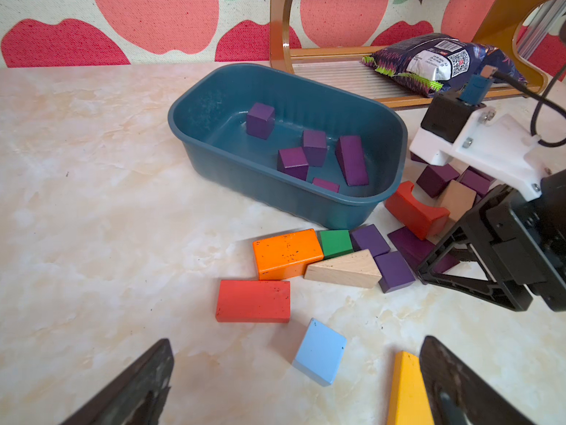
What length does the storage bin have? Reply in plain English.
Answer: The estimated length of the storage bin is 0.240 meters.
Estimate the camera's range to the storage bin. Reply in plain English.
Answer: Seen from the camera, the storage bin lies at a depth of 0.251 meters.
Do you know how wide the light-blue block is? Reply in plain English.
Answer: Measured across, the light-blue block comes to 0.029 meters.
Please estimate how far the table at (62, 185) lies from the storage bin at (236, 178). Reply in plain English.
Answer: The Euclidean distance from the table to the storage bin measures 0.192 meters.
